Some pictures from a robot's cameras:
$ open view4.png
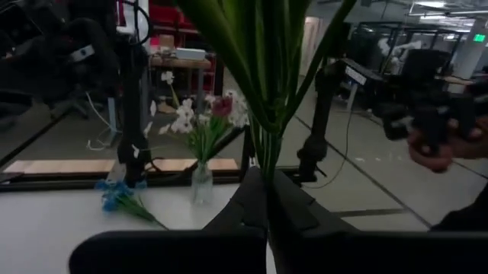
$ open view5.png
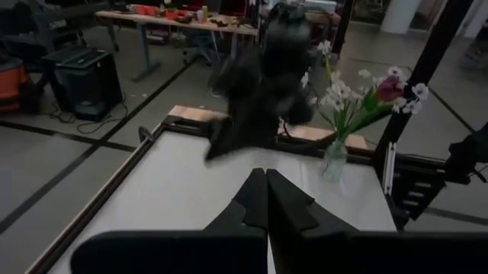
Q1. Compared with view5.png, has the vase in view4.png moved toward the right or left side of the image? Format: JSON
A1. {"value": "left"}

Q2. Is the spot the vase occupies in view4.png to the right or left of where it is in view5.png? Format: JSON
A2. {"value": "left"}

